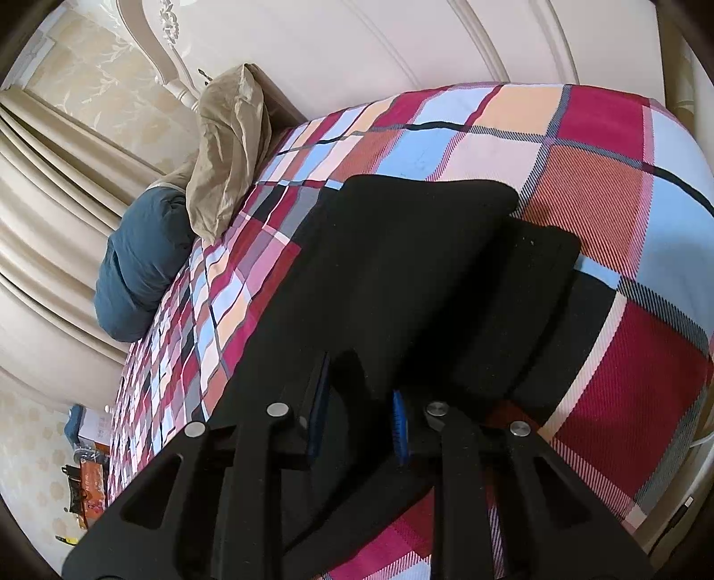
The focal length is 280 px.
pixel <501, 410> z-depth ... 8.4cm
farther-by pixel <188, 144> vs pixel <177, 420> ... 84.2cm
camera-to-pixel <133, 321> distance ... 68.4cm
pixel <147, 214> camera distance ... 61.1cm
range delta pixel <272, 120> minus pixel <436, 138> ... 38.9cm
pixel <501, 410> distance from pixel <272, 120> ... 70.5cm
